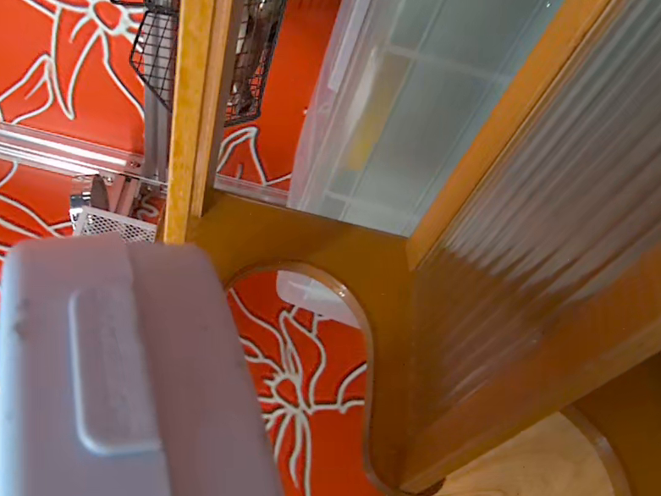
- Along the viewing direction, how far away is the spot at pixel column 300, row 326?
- The spot at pixel column 300, row 326 sits about 76.5 cm away.
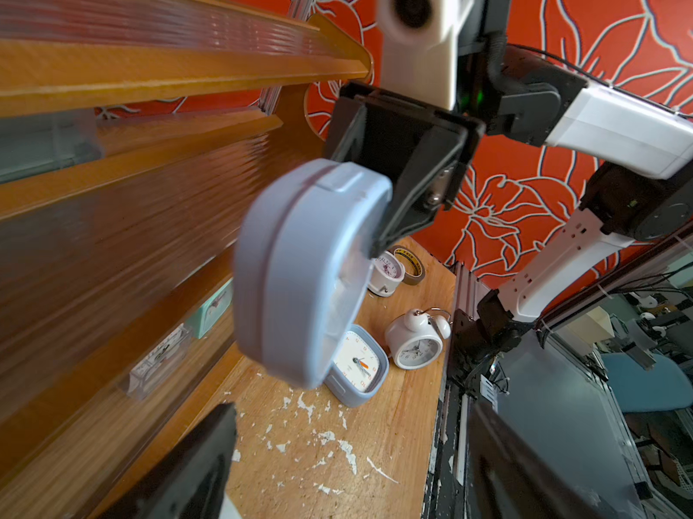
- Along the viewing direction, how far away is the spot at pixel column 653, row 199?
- The spot at pixel column 653, row 199 sits about 32.0 cm away.
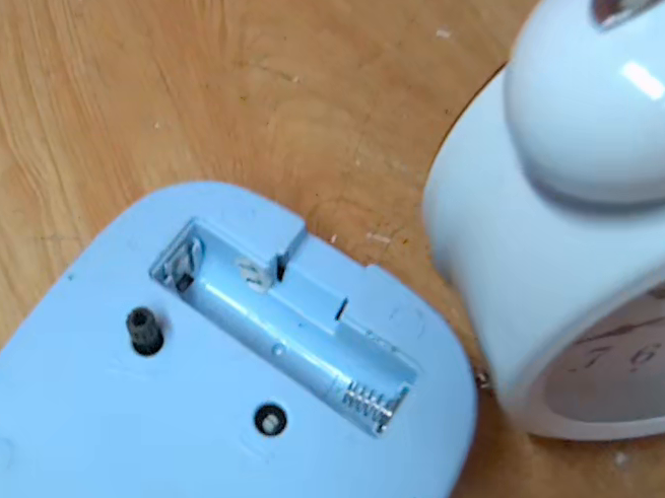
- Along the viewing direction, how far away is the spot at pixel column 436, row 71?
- The spot at pixel column 436, row 71 sits about 22.7 cm away.
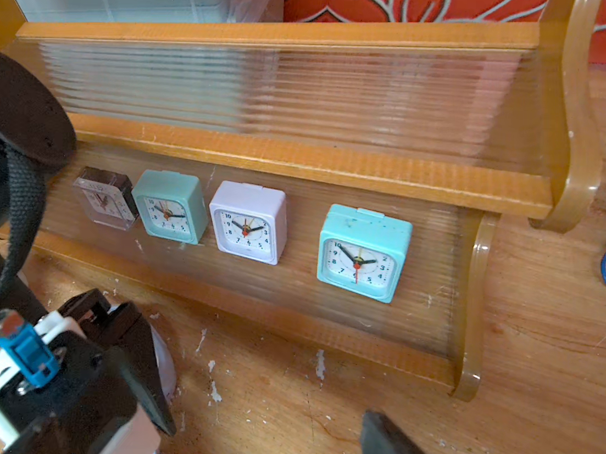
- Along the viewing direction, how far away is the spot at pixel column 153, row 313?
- The spot at pixel column 153, row 313 sits about 33.5 cm away.
